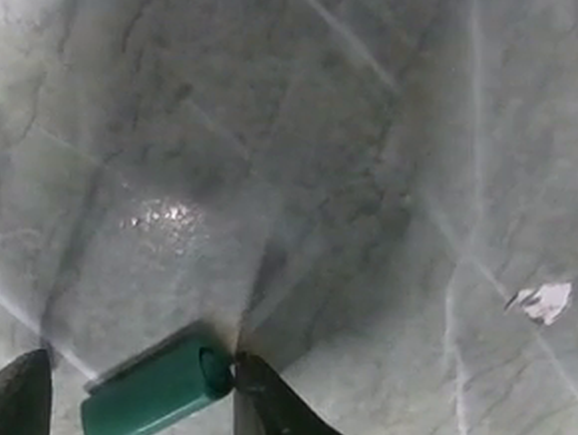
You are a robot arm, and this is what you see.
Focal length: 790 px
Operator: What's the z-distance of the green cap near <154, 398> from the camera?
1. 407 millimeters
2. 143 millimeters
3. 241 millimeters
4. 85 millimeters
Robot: 2.
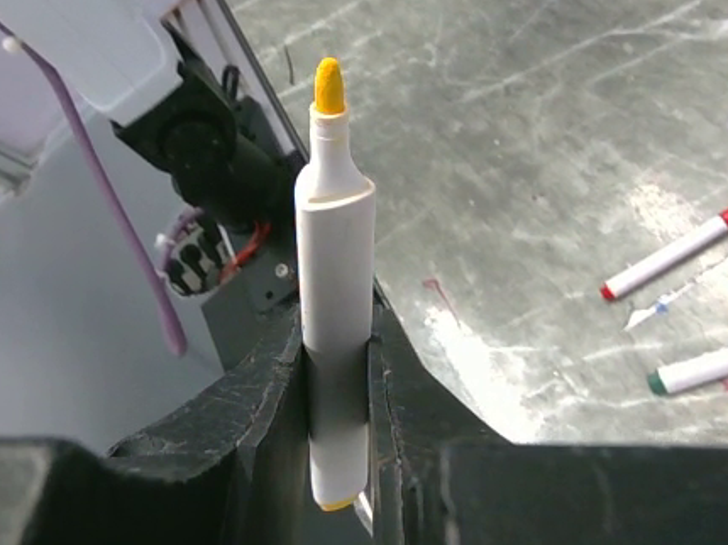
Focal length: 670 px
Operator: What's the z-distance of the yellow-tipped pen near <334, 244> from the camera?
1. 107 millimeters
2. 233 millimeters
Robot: 1.
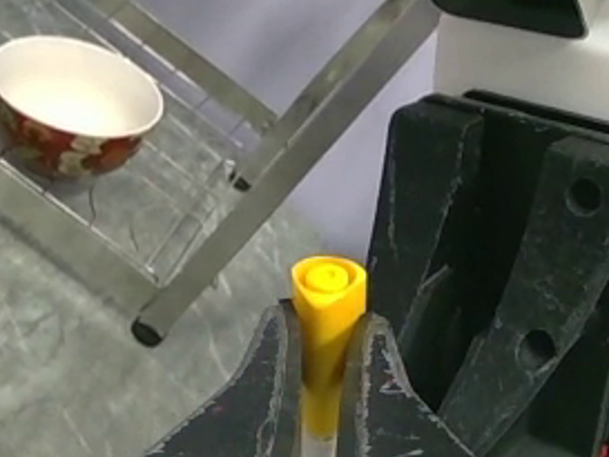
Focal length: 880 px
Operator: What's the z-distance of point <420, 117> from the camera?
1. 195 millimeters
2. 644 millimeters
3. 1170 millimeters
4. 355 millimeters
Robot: 1.
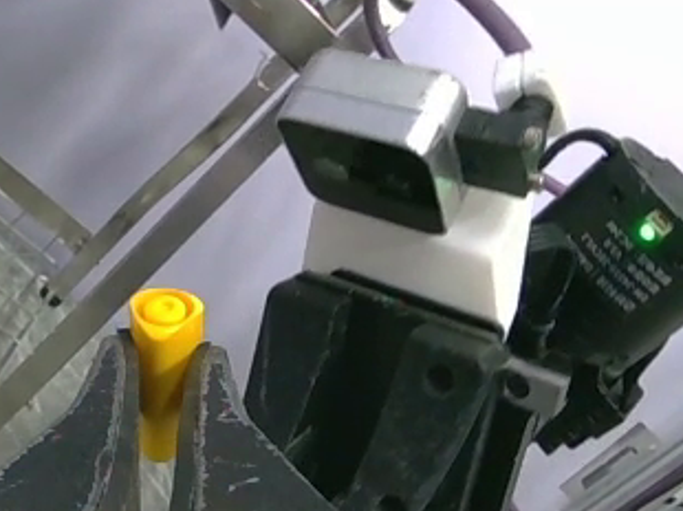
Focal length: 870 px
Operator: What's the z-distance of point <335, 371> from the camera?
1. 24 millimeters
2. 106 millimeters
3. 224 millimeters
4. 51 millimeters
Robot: 3.
